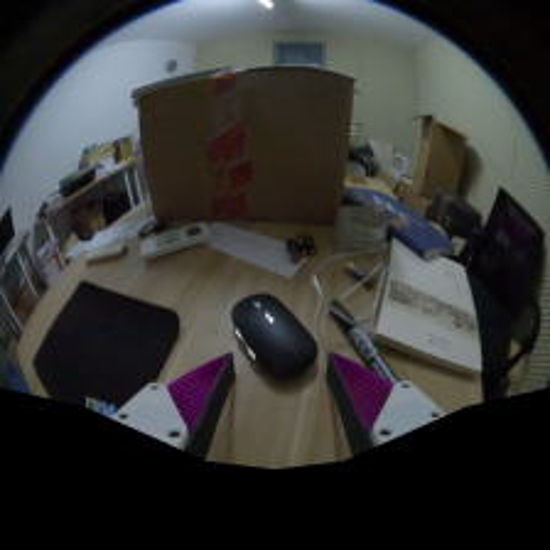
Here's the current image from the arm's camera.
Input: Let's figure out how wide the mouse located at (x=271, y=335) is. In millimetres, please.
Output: 56 millimetres.
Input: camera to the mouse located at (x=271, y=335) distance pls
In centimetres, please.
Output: 18.6 centimetres.
